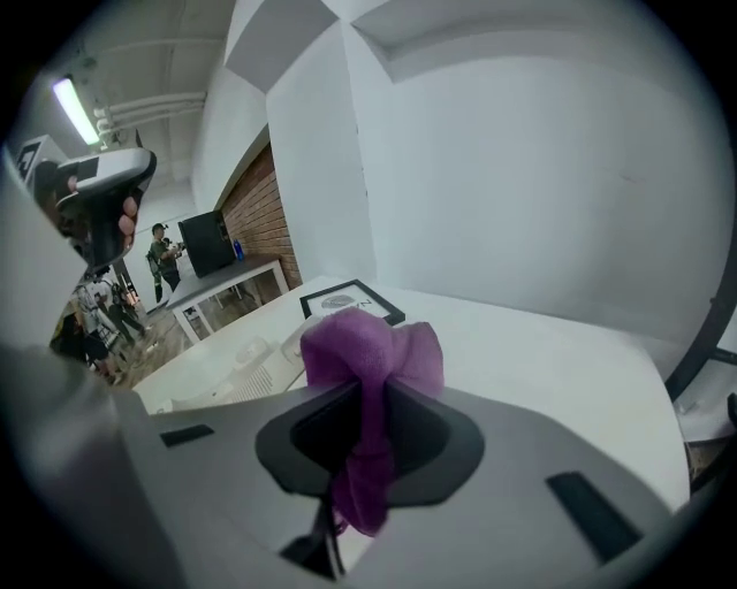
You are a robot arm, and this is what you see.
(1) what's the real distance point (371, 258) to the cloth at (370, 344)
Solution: 0.325 meters.
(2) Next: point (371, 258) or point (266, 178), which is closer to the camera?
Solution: Point (371, 258).
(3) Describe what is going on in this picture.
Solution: A gripper with dark fingertips holds a crumpled purple cloth over a white table, where a black-framed sign and a pale keyboard can be seen. On the left, a hand holds a similar-looking device, and several people are in the room beyond. There is also a brick wall and another table with a dark screen in the background.
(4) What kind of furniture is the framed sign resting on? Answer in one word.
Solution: Table
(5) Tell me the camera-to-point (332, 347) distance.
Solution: 0.108 meters.
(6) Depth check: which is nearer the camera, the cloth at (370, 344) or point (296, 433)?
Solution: Point (296, 433).
